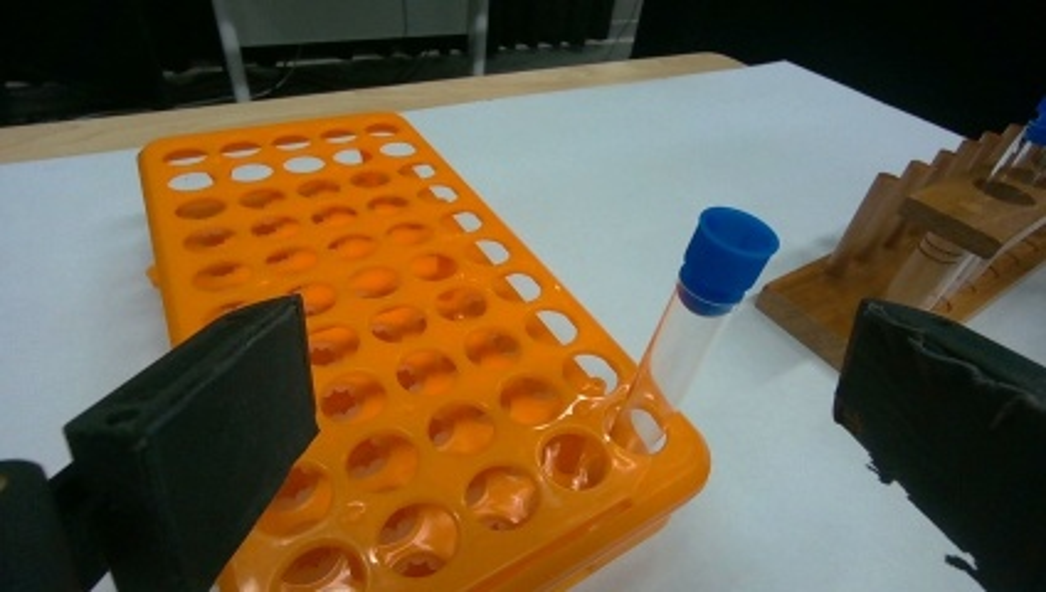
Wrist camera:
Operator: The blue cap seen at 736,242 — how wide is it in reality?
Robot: about 0.014 m
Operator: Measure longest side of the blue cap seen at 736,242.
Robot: about 0.023 m
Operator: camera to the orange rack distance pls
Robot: about 0.137 m
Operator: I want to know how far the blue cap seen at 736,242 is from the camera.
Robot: about 0.108 m
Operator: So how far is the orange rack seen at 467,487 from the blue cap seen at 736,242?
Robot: about 0.087 m
